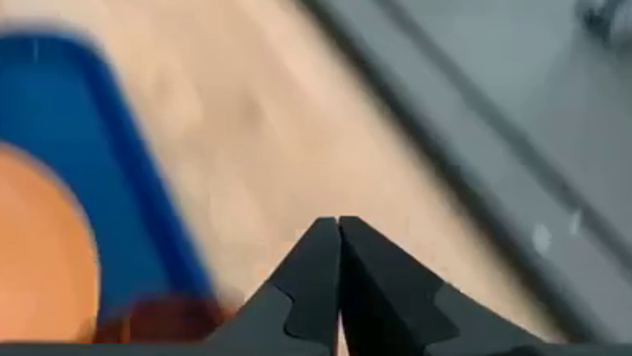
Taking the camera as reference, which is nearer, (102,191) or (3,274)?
(3,274)

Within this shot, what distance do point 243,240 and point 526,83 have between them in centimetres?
191.4

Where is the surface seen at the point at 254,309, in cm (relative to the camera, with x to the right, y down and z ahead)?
(-0.8, 1.7, 6.7)

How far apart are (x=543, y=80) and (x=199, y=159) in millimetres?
1970

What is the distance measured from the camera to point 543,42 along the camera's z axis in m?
2.25

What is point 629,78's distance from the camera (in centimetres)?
220.0

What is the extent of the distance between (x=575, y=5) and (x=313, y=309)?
9.429 feet

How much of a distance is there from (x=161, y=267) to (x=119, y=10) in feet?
0.96

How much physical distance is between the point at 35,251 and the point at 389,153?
0.29 m

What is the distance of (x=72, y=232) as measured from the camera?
1.028 feet

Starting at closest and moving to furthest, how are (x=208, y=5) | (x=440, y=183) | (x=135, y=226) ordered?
1. (x=135, y=226)
2. (x=440, y=183)
3. (x=208, y=5)

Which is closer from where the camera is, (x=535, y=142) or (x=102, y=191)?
(x=102, y=191)

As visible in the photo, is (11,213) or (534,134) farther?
(534,134)

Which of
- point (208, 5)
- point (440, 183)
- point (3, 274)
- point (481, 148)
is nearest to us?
point (3, 274)

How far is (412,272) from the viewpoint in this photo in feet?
0.26

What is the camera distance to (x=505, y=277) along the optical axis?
0.40m

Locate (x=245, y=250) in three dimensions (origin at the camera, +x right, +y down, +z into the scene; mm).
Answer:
(-51, 51, 369)

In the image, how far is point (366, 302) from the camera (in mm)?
81

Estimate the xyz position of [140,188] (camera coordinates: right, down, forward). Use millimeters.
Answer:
(-129, 7, 371)

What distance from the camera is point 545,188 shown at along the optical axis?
1.70 meters

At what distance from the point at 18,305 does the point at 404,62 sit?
1805 millimetres

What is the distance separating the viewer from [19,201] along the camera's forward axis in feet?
1.04

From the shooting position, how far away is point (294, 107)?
472 millimetres
